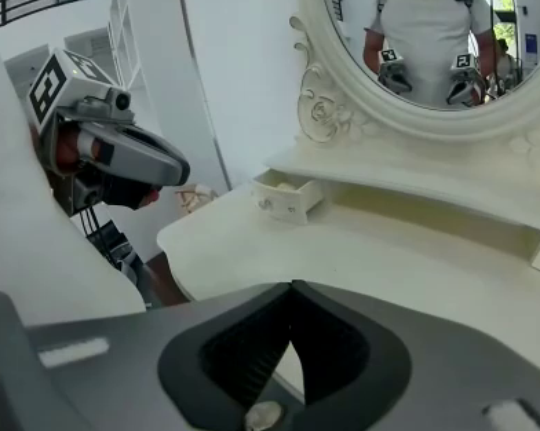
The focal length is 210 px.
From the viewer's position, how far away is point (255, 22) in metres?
0.52

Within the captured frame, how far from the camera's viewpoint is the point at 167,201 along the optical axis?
1.11 m

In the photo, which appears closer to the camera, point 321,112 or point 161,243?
point 321,112

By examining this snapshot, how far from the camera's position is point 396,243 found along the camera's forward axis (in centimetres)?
32.3

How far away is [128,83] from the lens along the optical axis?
130.2cm

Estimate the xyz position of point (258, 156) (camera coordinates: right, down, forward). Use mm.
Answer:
(-55, -263, 899)

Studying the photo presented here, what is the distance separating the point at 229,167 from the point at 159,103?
1.696 ft

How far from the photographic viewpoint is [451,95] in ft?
0.85

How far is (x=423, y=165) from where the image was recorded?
331 millimetres

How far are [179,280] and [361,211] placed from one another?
1.270ft

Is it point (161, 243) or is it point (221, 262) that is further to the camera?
point (161, 243)

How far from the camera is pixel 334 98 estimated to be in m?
0.41

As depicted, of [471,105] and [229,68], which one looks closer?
[471,105]

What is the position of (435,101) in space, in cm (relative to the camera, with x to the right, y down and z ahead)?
(31.5, -21.1, 28.4)

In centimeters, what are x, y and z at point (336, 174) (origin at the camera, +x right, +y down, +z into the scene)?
(12.6, -7.7, 37.1)

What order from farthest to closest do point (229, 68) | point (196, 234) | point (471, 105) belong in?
1. point (229, 68)
2. point (196, 234)
3. point (471, 105)

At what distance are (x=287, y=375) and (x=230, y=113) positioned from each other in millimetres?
981

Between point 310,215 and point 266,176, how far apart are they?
0.484ft

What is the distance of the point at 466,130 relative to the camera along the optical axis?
240 mm

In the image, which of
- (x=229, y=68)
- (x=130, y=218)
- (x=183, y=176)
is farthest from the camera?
(x=130, y=218)

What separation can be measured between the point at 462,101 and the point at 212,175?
4.004ft

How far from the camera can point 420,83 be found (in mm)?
291

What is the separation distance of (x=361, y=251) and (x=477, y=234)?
0.22 m
